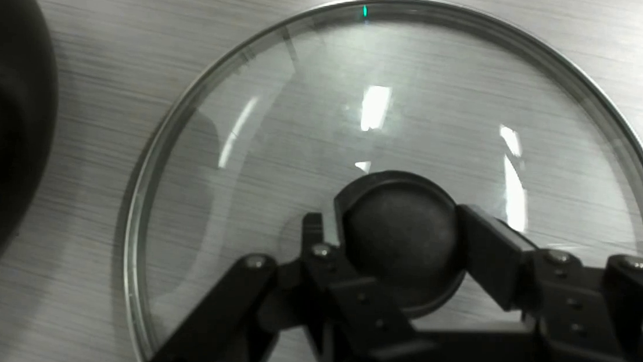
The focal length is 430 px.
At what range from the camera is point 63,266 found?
0.218 metres

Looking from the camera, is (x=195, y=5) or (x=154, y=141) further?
(x=195, y=5)

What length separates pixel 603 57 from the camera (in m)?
0.218

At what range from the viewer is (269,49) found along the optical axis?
22.7 cm

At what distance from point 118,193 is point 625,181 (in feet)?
0.834

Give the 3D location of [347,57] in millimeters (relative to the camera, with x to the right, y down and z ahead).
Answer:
(14, -65, 225)

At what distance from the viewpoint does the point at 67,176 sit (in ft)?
0.741

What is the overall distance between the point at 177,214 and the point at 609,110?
8.65 inches

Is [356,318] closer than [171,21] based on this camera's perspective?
Yes

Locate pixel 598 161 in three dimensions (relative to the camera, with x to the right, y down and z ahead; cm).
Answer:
(13.6, -0.9, 21.0)

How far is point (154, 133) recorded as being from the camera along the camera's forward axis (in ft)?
0.708

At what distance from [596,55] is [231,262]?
0.214 m

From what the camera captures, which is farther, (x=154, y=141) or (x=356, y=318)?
(x=154, y=141)

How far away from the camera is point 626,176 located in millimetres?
208

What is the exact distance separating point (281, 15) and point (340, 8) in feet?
0.108

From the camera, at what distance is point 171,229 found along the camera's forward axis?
0.712ft

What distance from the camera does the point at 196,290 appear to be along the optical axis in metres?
0.212
